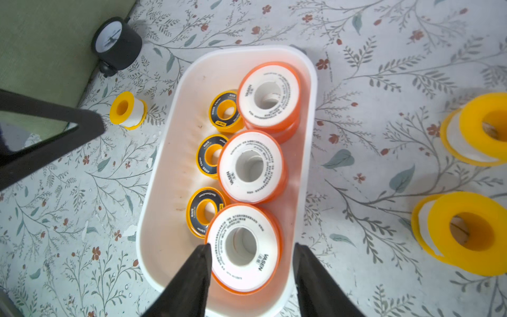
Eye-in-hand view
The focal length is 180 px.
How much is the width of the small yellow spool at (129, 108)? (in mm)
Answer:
61
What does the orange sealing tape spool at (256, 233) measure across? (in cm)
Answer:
7.3
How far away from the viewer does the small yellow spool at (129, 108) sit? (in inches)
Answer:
11.9
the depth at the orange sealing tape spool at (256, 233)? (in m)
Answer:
0.163
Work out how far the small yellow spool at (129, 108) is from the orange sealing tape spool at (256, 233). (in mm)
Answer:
291
